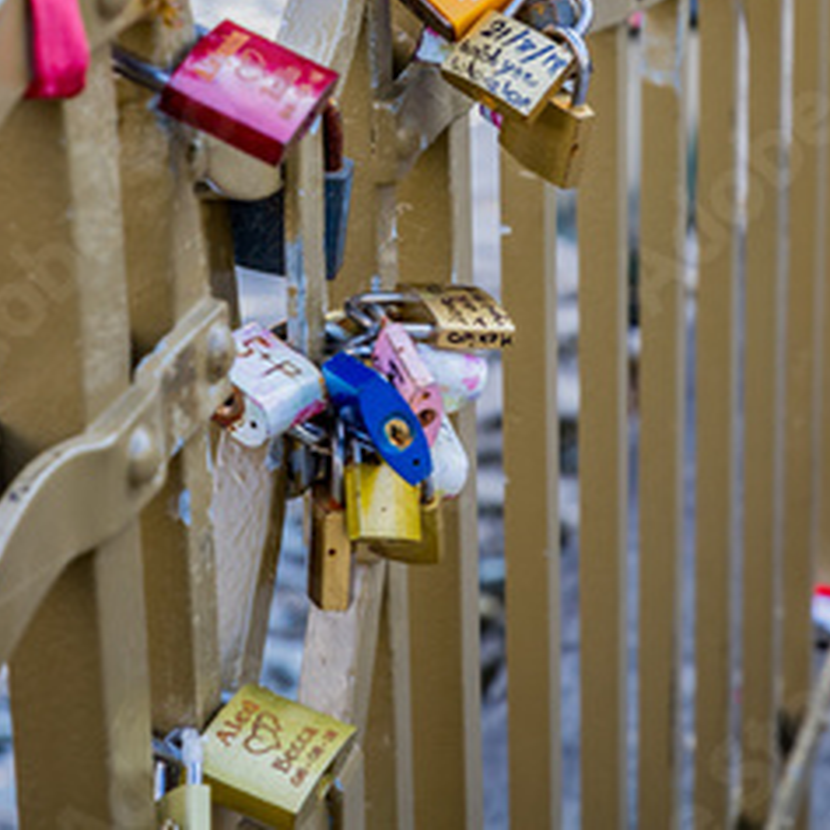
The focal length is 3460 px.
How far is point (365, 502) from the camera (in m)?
1.100
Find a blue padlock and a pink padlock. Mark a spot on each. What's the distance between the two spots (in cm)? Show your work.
Blue padlock: at (379, 415), depth: about 108.1 cm
Pink padlock: at (239, 89), depth: about 98.5 cm
Offset in the image plane: about 11.2 cm
Depth offset = 108.1 - 98.5 = 9.6 cm
Total distance = sqrt(offset in the image plane^2 + depth offset^2) = sqrt(11.2^2 + 9.6^2) = 14.8 cm
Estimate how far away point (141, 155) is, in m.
0.993
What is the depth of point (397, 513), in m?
1.100
